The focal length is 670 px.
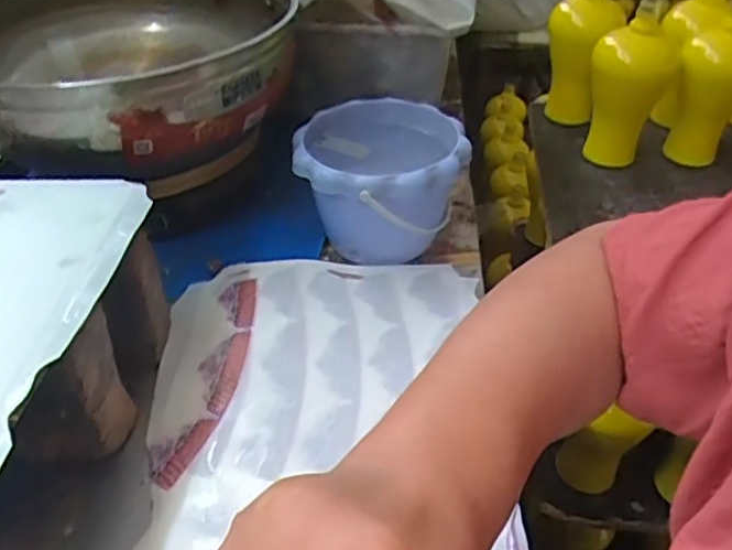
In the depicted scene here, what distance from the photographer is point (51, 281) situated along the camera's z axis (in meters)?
0.431

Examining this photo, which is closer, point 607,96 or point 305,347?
point 305,347

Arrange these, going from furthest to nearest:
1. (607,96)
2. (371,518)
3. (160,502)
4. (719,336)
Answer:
1. (607,96)
2. (160,502)
3. (719,336)
4. (371,518)

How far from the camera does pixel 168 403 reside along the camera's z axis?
525 millimetres

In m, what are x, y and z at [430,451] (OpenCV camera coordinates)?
(0.024, 0.065, 0.248)

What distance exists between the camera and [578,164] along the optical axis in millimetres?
977

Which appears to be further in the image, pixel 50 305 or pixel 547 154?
pixel 547 154

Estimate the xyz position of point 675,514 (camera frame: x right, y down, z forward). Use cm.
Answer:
(15.0, 11.6, 32.5)

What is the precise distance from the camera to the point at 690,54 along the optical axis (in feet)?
3.131

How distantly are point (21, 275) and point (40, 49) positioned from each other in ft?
1.854

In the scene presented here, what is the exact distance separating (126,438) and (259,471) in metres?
0.104

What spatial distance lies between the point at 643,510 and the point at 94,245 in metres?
0.683

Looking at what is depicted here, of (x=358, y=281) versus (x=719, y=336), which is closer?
(x=719, y=336)

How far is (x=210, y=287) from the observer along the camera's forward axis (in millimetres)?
616

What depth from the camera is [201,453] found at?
1.575 feet

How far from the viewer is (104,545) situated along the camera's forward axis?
438 millimetres

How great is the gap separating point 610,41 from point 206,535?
825mm

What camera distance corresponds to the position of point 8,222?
1.596ft

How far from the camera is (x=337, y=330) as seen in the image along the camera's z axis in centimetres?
58.0

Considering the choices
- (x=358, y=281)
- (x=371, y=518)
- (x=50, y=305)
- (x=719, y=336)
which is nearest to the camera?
(x=371, y=518)

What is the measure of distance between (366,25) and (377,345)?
0.400m

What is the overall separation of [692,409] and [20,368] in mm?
357

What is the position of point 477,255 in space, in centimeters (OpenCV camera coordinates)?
(11.1, -2.0, 66.8)
